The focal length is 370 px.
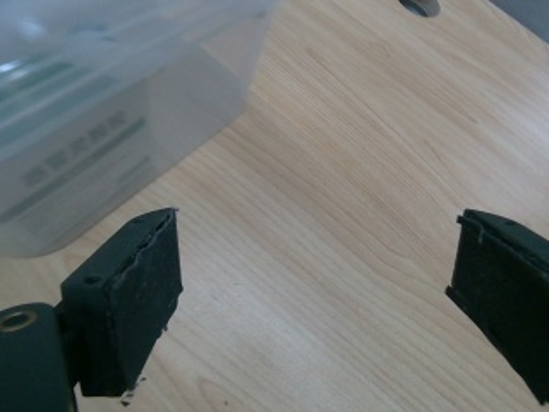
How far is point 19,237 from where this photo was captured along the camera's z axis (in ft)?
0.520

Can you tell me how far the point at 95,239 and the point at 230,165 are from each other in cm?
8.5

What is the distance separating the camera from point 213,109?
0.208 m

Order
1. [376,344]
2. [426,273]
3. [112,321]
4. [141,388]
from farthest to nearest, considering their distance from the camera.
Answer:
1. [426,273]
2. [376,344]
3. [141,388]
4. [112,321]

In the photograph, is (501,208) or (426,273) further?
(501,208)

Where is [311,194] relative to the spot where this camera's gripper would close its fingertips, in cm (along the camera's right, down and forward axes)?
(1.1, -1.3, 12.1)

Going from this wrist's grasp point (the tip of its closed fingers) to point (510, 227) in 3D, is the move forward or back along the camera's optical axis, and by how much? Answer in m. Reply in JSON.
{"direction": "back", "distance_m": 0.030}

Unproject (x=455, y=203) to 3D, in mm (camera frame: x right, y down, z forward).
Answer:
(128, -2, 259)

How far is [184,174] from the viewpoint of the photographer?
0.218m

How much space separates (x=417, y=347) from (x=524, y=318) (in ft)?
0.488

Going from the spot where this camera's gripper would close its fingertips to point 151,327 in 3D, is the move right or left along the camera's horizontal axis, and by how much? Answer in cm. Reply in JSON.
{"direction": "left", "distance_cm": 3.9}

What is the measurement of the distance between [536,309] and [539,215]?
0.255 metres

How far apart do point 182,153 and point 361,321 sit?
139 millimetres

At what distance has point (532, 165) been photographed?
0.297m

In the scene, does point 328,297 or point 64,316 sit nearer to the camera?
point 64,316

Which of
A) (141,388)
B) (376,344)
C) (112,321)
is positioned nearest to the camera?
(112,321)

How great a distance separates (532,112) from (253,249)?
11.55 inches

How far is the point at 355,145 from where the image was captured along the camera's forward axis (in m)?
0.260

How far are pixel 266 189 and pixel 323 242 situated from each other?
0.047 m

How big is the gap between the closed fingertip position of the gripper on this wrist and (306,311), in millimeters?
102

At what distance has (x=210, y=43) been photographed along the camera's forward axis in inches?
6.21

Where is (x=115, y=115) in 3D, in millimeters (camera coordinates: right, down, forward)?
(-62, -36, 148)

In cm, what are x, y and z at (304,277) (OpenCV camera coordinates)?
(1.7, 4.0, 20.9)

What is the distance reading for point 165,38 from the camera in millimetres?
132

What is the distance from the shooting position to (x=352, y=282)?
21.5 cm

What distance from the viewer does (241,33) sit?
16.9 centimetres

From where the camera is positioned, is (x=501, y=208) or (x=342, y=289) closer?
(x=342, y=289)
